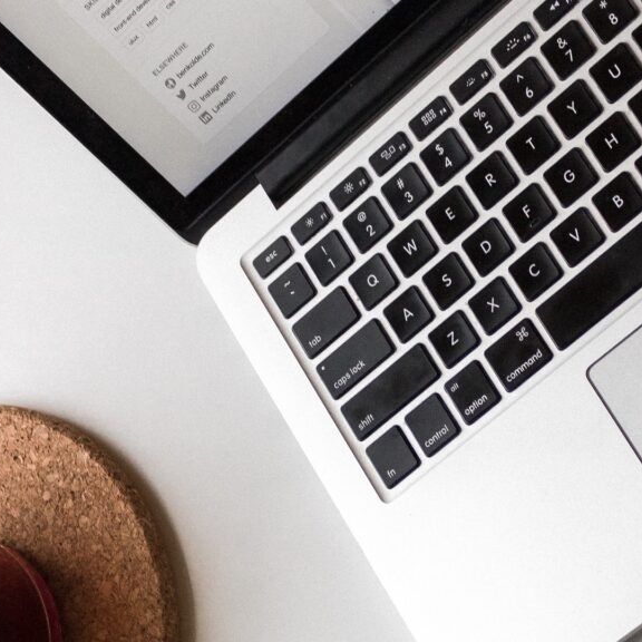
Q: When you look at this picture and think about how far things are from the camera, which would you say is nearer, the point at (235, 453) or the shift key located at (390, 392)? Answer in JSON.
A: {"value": "shift key located at (390, 392)"}
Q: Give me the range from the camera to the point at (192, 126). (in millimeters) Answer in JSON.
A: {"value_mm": 464}
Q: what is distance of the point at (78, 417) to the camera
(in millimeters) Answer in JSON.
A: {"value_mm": 549}
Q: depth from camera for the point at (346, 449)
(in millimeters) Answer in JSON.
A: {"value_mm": 466}
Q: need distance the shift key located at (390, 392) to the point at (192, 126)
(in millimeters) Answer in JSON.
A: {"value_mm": 120}
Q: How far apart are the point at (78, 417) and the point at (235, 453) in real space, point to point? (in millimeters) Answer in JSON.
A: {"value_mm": 72}
